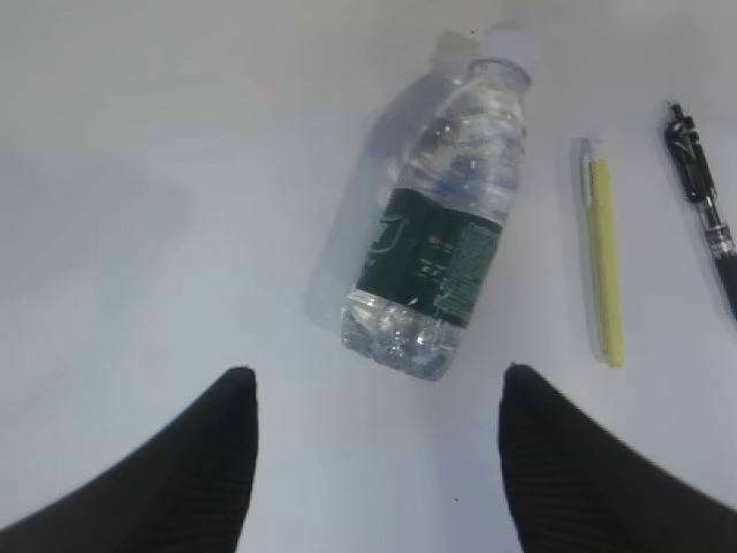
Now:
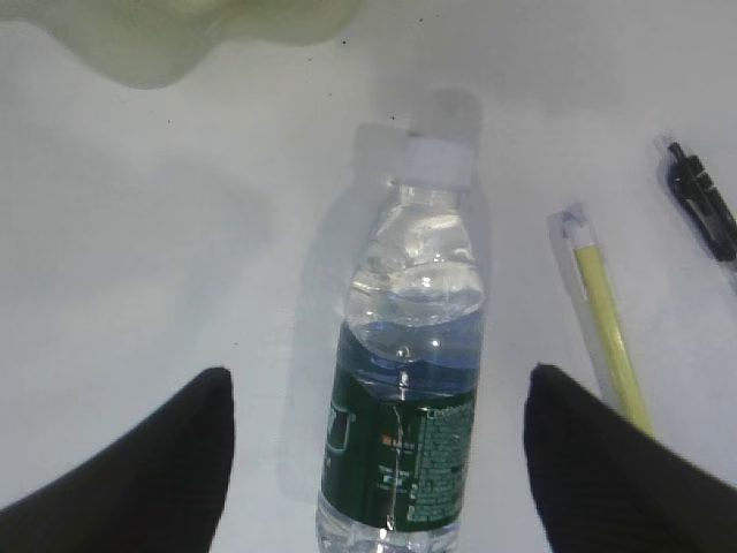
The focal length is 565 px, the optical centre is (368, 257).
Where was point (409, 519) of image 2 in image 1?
[435, 304]
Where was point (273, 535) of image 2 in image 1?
[289, 348]
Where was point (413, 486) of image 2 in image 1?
[444, 279]
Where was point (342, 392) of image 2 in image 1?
[399, 205]
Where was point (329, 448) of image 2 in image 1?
[375, 253]
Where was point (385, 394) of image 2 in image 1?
[438, 203]
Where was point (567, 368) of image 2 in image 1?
[562, 261]
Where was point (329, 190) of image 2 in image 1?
[408, 74]
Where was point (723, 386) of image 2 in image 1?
[679, 304]
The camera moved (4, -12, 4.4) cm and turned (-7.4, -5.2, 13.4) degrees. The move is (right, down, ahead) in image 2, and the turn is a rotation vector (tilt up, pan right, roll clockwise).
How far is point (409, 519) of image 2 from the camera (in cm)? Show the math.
In image 1: (435, 304)
Lens distortion: small
With the camera's turn undone = (435, 304) rotated by (7.4, 5.2, -13.4) degrees = (488, 209)
Parallax in y = 209 − 519 = -310 px
Pixels from centre = 209 − 257 = -48 px
Depth = (focal length × move down − pixels from centre × move ahead) ÷ parallax = (565 × (-12) − (-48) × 4.4) ÷ (-310) = (-6780 − (-211.2)) ÷ (-310) = -6568.8 ÷ (-310) = 21.2 cm
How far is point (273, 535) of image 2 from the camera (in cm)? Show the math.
In image 1: (289, 348)
Lens distortion: small
With the camera's turn undone = (289, 348) rotated by (7.4, 5.2, -13.4) degrees = (355, 284)
Parallax in y = 284 − 535 = -251 px
Pixels from centre = 284 − 257 = 27 px
Depth = (focal length × move down − pixels from centre × move ahead) ÷ parallax = (565 × (-12) − 27 × 4.4) ÷ (-251) = (-6780 − 118.8) ÷ (-251) = -6898.8 ÷ (-251) = 27.5 cm
